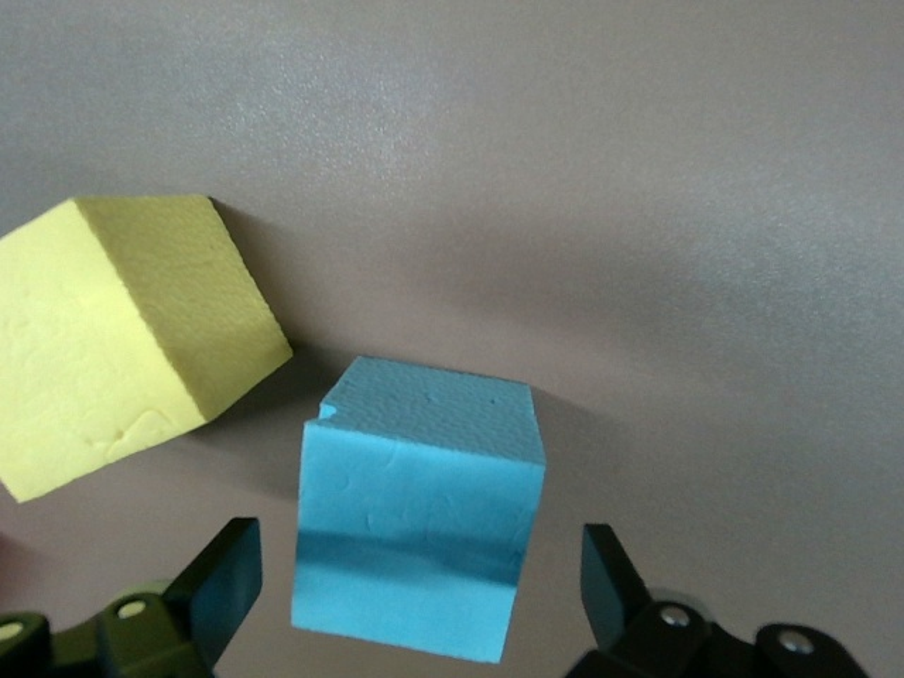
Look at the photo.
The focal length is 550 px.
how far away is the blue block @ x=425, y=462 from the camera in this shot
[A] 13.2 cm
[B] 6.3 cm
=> A
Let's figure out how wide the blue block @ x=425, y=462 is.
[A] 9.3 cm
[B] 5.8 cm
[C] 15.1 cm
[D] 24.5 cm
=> B
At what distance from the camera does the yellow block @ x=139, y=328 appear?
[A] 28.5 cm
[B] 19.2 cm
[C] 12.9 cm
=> C
